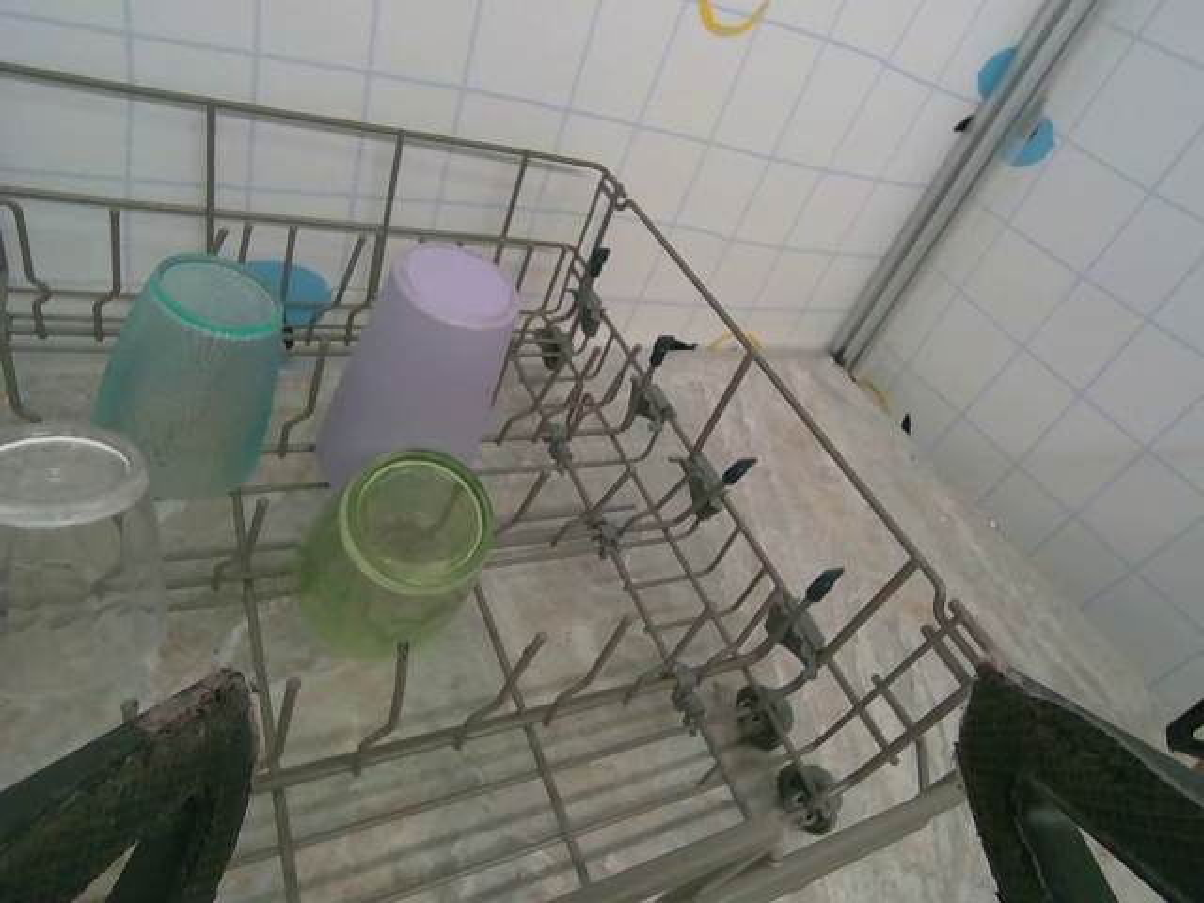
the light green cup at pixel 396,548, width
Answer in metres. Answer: About 0.071m.
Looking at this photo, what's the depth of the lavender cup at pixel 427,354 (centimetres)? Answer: About 33.0cm.
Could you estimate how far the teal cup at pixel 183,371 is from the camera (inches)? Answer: About 12.2in.
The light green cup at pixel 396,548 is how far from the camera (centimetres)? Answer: About 29.8cm.
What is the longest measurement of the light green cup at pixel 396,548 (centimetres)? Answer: About 10.2cm.
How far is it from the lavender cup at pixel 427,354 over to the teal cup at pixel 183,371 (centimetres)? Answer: About 10.2cm.
